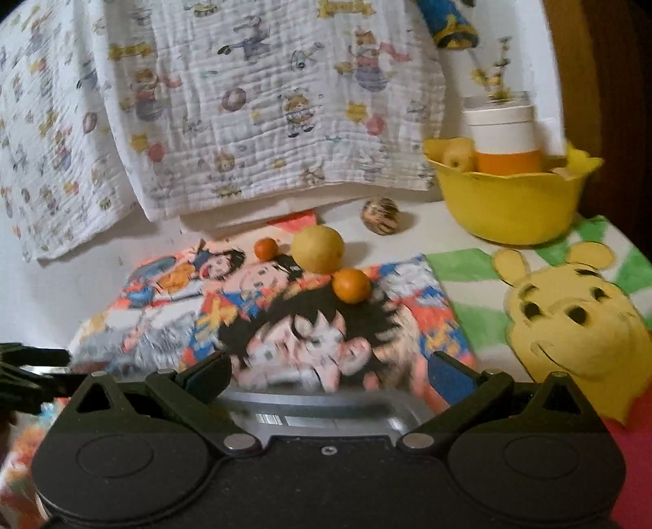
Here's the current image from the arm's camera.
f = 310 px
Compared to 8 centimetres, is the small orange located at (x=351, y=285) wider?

Nope

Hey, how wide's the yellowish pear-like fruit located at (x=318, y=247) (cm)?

6.0

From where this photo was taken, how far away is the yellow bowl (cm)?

25.1

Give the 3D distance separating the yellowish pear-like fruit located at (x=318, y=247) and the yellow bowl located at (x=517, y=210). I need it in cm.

21.2

